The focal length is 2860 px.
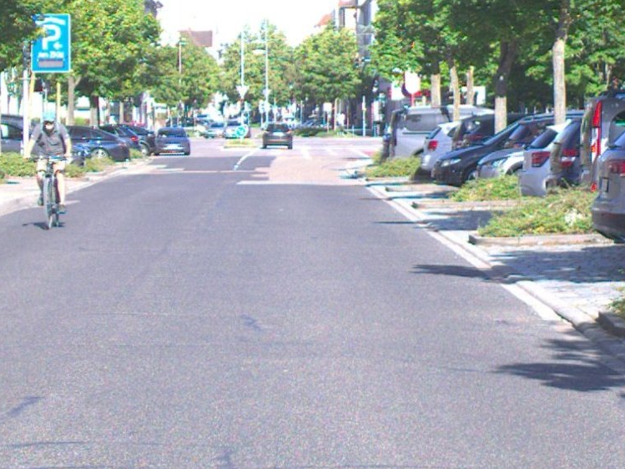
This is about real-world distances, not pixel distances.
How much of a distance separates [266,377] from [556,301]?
314 inches

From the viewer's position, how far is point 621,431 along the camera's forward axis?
46.5ft

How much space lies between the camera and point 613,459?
1310 centimetres

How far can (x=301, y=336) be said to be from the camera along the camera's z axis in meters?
20.2

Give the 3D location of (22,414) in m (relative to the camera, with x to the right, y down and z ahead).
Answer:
(-1.50, 0.92, 14.77)

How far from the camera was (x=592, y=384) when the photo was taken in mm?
16748

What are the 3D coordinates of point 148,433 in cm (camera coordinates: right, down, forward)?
(-80, 96, 1391)

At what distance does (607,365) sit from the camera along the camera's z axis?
18433 mm

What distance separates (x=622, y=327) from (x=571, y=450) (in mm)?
7947

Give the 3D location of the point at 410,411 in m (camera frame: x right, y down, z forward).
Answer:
(0.51, 0.91, 14.87)

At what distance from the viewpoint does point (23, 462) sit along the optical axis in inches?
503

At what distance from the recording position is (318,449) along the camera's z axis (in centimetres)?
1326

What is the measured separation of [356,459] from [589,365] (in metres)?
5.82

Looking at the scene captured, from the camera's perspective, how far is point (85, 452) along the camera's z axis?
13155 mm

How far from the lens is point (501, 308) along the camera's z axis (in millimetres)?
23061

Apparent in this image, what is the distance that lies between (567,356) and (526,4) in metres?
30.9
